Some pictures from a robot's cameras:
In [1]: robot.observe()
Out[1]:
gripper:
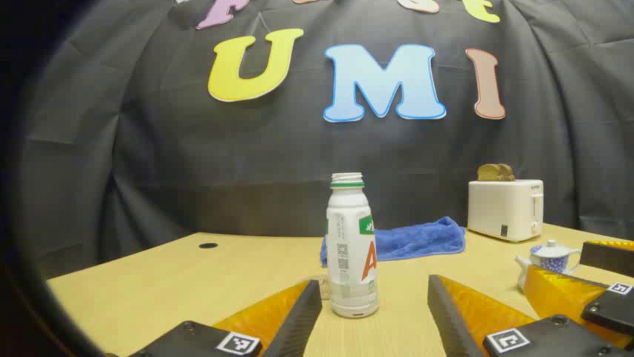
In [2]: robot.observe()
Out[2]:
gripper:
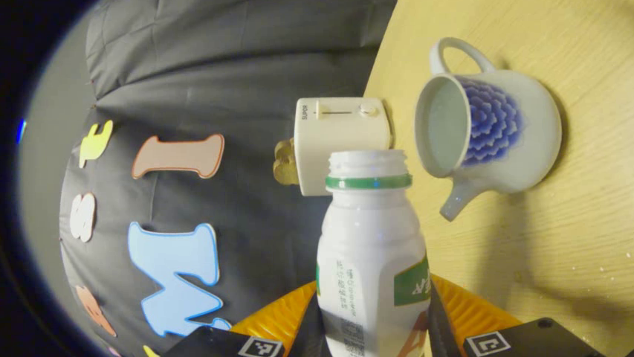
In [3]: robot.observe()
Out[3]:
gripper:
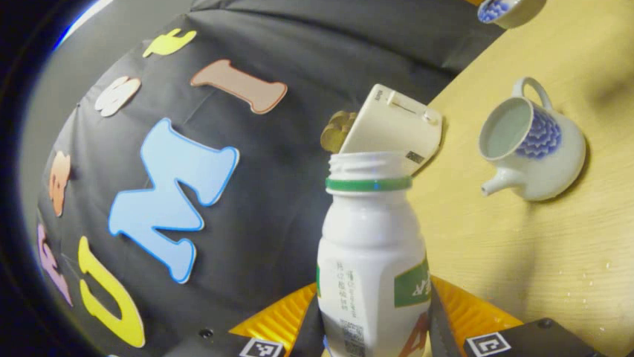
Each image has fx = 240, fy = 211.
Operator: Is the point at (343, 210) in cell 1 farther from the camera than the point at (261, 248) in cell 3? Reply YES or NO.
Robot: NO
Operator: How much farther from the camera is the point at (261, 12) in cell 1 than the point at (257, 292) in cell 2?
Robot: 276 millimeters
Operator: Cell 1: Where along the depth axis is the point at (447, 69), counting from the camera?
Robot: 635 millimeters
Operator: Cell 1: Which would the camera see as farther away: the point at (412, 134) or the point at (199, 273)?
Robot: The point at (412, 134)
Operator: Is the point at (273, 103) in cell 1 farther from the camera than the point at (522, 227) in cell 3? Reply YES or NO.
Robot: YES
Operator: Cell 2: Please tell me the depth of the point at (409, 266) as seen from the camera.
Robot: 89 millimeters
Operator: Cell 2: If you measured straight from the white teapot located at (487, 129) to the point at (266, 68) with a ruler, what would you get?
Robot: 682 millimeters
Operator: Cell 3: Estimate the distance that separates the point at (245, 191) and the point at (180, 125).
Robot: 298 millimeters
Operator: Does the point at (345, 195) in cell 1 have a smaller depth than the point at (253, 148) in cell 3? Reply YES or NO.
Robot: YES
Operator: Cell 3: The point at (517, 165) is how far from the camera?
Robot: 121 millimeters
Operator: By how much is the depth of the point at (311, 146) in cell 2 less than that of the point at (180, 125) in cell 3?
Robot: 199 millimeters
